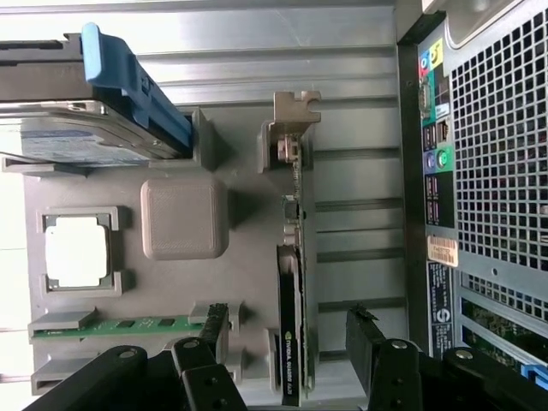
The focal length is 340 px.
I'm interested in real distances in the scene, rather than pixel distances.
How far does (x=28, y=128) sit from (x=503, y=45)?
0.704ft

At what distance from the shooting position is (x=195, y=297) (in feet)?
0.84

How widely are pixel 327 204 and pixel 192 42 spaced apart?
16.3 cm

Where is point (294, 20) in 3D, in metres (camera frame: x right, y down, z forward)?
(0.016, -0.147, 0.260)

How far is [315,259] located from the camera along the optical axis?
0.26 meters

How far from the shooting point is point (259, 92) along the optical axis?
0.26 m

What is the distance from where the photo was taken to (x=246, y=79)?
0.26 metres

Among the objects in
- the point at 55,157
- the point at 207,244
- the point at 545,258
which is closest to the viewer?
the point at 207,244

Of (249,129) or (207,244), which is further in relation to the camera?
(249,129)

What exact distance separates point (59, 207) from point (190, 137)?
0.12 m

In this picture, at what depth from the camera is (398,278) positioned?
26.6 centimetres

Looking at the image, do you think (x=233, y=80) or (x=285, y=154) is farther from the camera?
(x=233, y=80)

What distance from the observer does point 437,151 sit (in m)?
0.23

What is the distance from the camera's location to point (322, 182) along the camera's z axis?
26.4cm

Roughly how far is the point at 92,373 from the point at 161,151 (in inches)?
5.22

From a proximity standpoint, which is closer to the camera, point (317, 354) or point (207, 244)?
point (207, 244)

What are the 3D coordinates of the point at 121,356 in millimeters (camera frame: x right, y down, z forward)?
(-43, 41, 94)

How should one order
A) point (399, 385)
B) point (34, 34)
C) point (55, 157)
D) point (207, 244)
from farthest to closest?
point (34, 34), point (55, 157), point (207, 244), point (399, 385)

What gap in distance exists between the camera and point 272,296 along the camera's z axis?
0.855 ft

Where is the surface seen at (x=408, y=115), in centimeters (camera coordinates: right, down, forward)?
(10.0, -6.9, 24.7)

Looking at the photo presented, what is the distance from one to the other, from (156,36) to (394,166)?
0.21 meters

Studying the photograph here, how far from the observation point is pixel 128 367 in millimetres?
89

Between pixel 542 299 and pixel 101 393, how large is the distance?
17.4 cm
